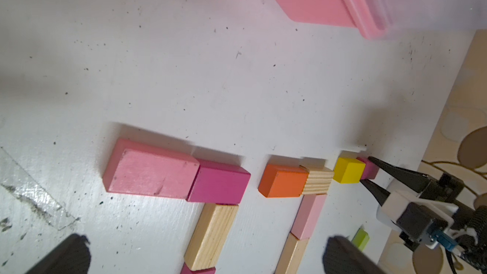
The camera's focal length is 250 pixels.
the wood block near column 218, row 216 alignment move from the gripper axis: right 0.8 cm / down 8.6 cm
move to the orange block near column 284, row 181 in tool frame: right 7.9 cm / down 9.1 cm / forward 13.4 cm
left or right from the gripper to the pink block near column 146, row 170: left
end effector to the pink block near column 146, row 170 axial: 6.3 cm
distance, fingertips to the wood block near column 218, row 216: 12.3 cm
